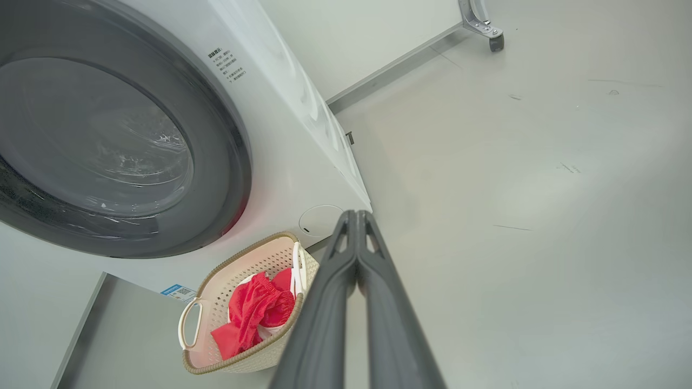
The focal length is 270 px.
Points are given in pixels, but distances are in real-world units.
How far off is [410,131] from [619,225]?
0.535m

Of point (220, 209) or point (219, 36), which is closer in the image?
point (219, 36)

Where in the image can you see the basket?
(238,367)

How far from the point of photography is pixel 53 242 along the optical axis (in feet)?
1.557

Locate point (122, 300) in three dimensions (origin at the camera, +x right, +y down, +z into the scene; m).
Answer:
(-0.919, 0.357, 1.071)

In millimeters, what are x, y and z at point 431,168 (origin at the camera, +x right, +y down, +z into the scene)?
(220, -118, 664)

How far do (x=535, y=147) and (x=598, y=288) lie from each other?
1.028ft

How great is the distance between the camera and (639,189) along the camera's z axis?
15.96 inches

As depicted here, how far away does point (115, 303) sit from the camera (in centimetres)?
108.9

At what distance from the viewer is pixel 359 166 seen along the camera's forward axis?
2.672 ft

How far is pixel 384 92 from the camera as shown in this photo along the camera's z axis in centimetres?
101.8

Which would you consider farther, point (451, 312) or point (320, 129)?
point (320, 129)

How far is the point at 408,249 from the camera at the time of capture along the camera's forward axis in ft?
1.830

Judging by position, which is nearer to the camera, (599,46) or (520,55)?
(599,46)

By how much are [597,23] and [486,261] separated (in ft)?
2.567

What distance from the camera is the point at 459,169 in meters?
0.616

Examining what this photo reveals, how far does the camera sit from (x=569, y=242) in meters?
0.416

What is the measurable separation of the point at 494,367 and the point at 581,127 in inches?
19.93
